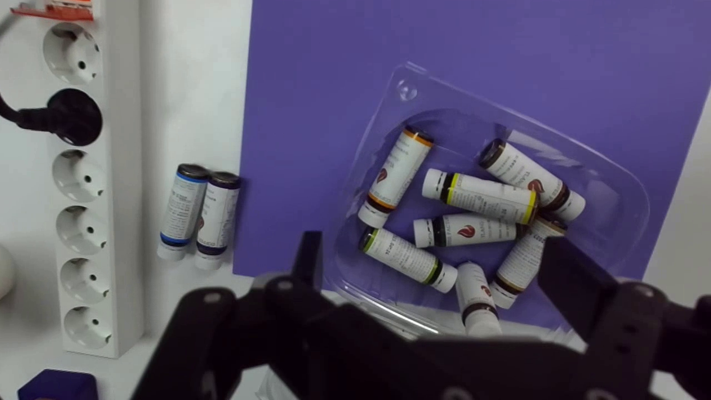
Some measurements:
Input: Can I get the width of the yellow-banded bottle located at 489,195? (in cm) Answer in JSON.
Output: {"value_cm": 2}
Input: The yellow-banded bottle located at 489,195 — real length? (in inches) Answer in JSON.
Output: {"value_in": 3}
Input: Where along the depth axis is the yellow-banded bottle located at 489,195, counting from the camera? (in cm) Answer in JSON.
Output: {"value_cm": 28}
